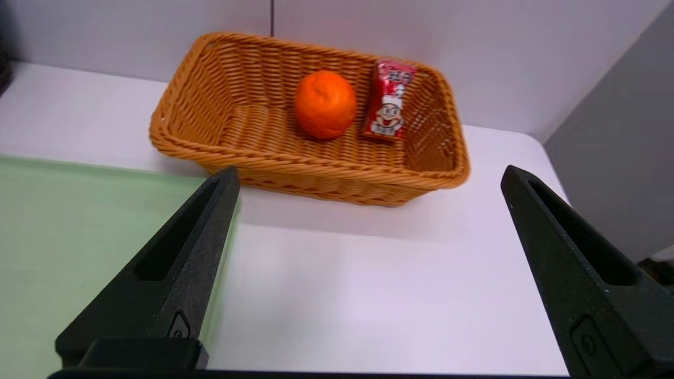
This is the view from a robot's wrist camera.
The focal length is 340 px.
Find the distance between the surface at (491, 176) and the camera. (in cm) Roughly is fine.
45
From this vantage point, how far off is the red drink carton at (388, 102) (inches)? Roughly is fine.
15
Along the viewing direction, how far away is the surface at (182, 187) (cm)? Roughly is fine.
36
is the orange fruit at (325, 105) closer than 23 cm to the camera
nope
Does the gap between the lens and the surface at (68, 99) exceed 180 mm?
yep
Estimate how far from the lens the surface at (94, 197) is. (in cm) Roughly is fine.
34
